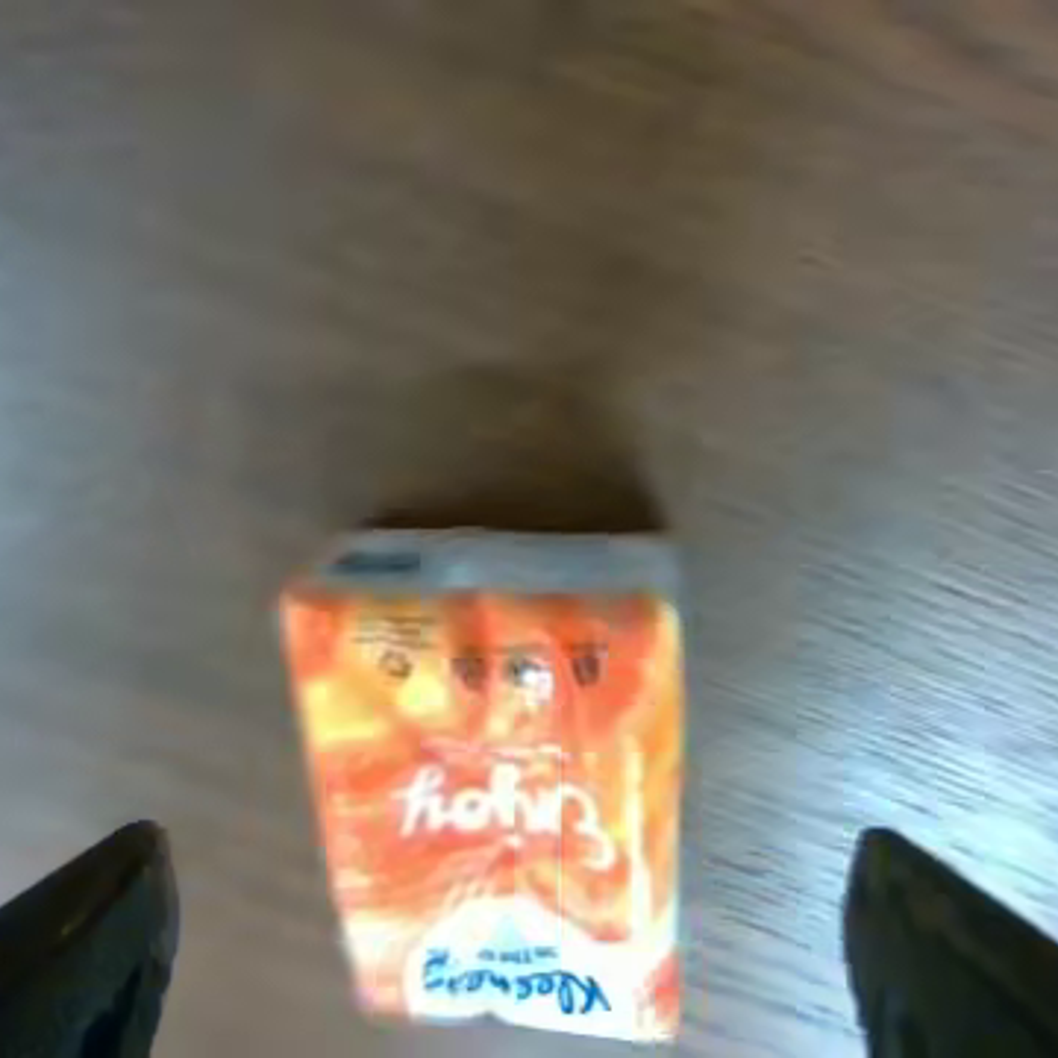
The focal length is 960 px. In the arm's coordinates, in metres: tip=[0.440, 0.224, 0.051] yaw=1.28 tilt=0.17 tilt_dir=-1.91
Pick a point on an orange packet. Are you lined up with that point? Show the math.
Orange packet: at (486, 656)
Spot straight below the gripper: (536, 736)
Gap right in the picture ≈ -0.007 m
Gap up in the picture ≈ 0.010 m
Picture right, in the arm's axes = (cos(yaw), sin(yaw)) = (cos(1.28), sin(1.28)) = (0.287, 0.958)
Picture up, in the arm's axes = (-sin(yaw), cos(yaw)) = (-0.958, 0.287)
Move = gap right · picture right + gap up · picture up = -0.007 · (0.287, 0.958) + 0.010 · (-0.958, 0.287) = (-0.012, -0.004) m
New position = tip + move = (0.440, 0.224) + (-0.012, -0.004) = (0.428, 0.220) m
Length of the move = √((-0.012)² + (-0.004)²) = 0.013 m
Lined up (within 0.02 m)? 0.013 < 0.02, so yes
